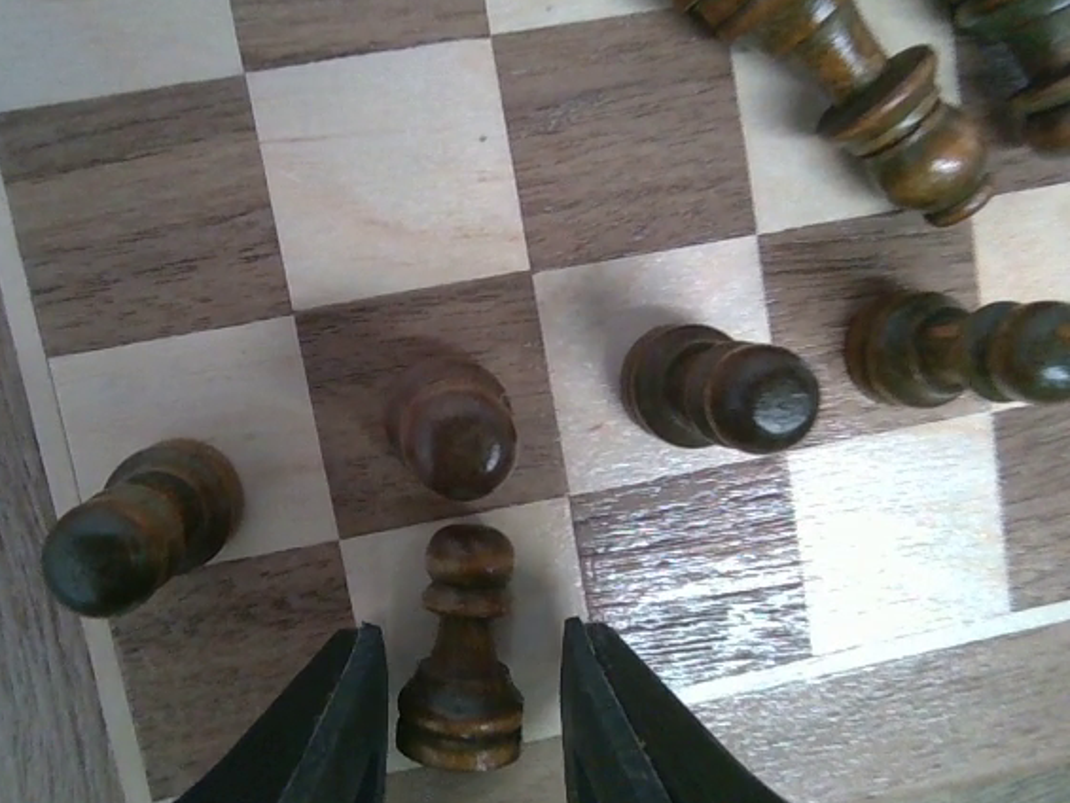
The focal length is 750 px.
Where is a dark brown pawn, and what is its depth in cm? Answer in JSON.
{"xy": [167, 510], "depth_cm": 7.5}
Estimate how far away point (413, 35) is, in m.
0.09
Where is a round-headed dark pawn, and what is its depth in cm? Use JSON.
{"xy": [701, 387], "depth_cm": 7.7}
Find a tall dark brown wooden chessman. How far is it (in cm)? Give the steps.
Position in the image: (921, 349)
Edge pixels: (957, 303), (957, 396)
Apparent size = 396 - 303 = 93 px
True size ≈ 1.1 cm
Distance from the camera = focal length · true size / apparent size = 750 · 1.1 / 93 = 8.9 cm
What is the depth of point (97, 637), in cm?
9.4
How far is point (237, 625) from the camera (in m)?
0.10
